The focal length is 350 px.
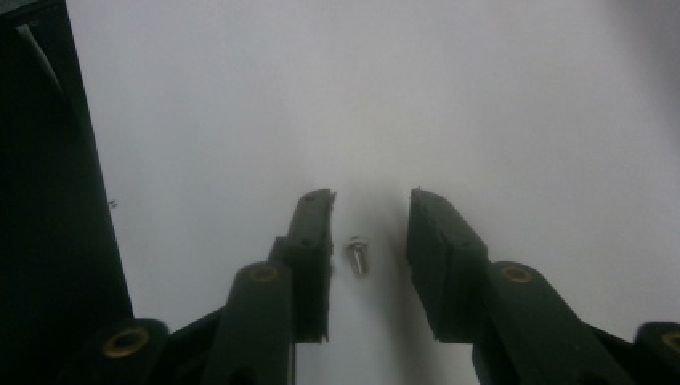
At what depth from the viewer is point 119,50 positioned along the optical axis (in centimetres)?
14.0

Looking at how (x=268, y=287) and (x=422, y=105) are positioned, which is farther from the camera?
(x=422, y=105)

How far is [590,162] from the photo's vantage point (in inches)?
4.63

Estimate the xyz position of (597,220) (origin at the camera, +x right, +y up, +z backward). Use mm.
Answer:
(86, -9, -115)

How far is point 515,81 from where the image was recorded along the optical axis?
124 millimetres

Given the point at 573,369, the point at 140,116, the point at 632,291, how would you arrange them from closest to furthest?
the point at 573,369
the point at 632,291
the point at 140,116

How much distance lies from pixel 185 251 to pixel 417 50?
0.112 m

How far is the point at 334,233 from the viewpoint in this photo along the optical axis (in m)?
0.121

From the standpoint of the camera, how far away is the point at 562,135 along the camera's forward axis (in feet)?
0.393

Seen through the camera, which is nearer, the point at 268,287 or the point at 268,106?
the point at 268,287

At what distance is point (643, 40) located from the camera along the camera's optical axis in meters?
0.122

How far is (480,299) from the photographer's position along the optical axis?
0.221 feet

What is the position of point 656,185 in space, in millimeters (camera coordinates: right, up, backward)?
(105, 2, -115)

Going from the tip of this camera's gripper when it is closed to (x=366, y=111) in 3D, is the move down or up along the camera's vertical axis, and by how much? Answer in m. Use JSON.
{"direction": "up", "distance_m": 0.036}

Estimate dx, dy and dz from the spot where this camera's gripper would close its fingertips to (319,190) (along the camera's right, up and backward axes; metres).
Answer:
(-0.016, 0.007, -0.009)

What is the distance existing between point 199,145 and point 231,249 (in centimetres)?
4.1

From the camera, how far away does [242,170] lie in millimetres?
127

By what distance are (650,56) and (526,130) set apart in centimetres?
5.0

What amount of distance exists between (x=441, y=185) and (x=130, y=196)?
0.114 metres

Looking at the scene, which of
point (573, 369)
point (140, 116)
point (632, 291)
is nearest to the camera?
point (573, 369)

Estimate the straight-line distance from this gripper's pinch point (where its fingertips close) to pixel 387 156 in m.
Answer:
0.024

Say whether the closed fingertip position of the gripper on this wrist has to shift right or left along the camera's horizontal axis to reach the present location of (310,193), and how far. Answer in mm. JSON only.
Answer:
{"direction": "left", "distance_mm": 19}

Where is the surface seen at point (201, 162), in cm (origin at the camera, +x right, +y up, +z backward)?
(-5.1, 1.1, -12.9)

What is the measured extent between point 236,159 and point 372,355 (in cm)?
8.3

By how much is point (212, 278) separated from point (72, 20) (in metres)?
0.123

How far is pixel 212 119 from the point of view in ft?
0.431
